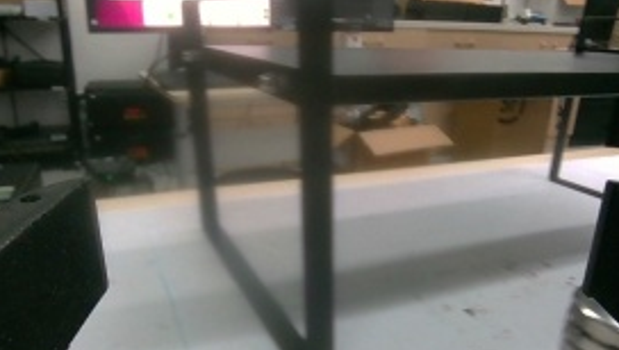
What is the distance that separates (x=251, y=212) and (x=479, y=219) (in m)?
0.207

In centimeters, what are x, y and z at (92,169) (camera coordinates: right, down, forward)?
(-72.4, -1.9, 161.8)

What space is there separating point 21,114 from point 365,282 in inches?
120.99

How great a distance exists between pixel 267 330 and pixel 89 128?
8.807ft

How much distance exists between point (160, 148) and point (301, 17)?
2.777 metres

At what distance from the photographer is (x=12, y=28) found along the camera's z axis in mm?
2731

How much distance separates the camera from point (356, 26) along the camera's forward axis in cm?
190.7

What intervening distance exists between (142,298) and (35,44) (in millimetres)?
3006

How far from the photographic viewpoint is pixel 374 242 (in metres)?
0.400

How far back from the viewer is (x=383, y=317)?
299mm

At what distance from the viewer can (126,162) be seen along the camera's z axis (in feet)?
5.390

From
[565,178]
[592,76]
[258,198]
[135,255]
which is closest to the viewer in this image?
[592,76]

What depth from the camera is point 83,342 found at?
0.267 metres

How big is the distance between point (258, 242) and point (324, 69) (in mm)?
227

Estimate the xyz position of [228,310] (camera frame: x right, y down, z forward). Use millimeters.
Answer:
(-50, 83, 300)

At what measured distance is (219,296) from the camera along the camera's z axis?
1.031 feet

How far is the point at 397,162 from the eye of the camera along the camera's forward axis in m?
2.489

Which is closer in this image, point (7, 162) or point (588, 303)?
point (588, 303)

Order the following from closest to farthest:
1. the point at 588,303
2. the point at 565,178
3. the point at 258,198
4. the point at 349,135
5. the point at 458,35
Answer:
1. the point at 588,303
2. the point at 258,198
3. the point at 565,178
4. the point at 349,135
5. the point at 458,35

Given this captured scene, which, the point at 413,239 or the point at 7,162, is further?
the point at 7,162

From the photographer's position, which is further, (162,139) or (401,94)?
(162,139)

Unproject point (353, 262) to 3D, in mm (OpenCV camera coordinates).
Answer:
(32, 64, 365)

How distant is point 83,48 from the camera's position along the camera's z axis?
111.73 inches
